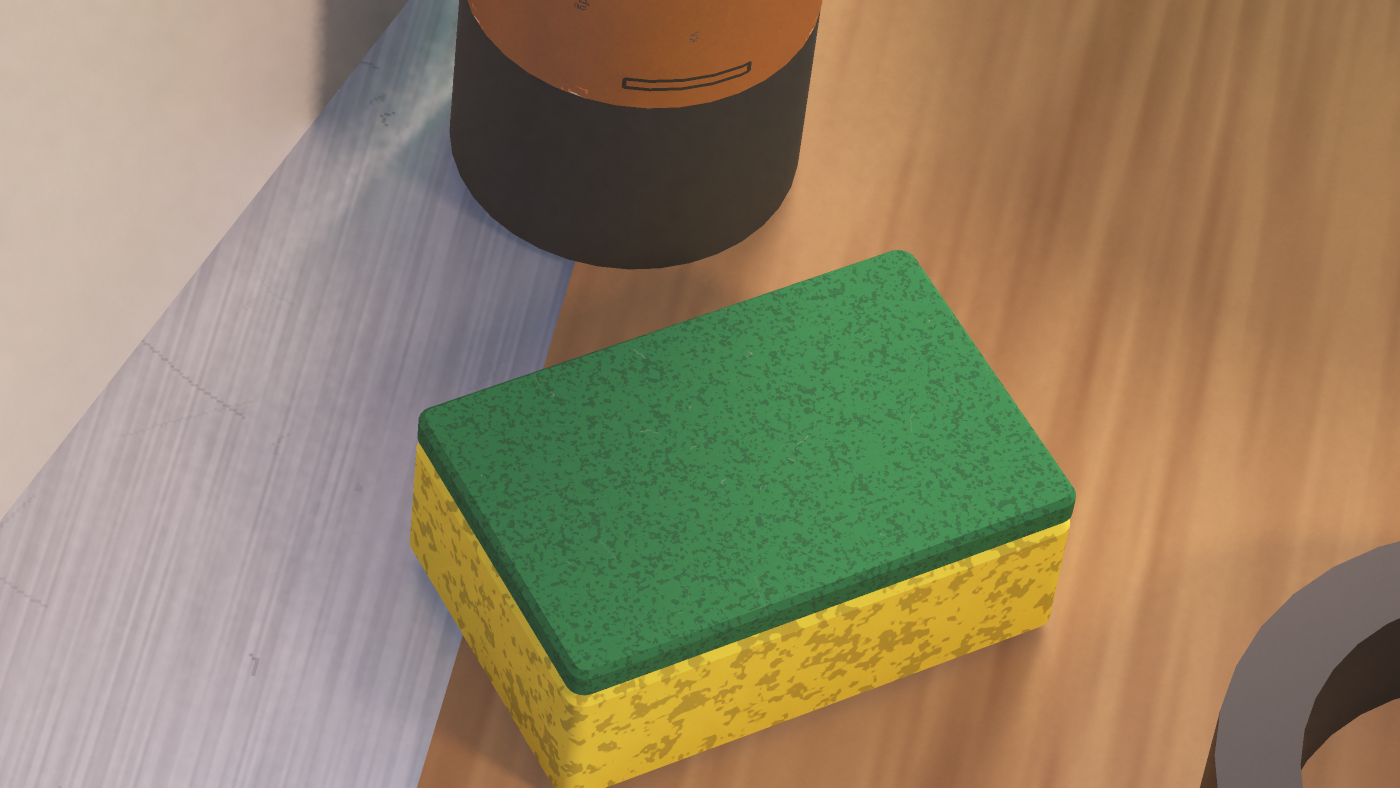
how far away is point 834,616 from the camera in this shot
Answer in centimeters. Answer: 85.6
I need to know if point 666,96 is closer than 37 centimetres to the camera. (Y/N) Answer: N
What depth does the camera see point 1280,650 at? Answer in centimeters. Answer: 86.1
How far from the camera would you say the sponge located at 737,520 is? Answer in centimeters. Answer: 85.6
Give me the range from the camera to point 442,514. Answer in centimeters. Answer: 86.8
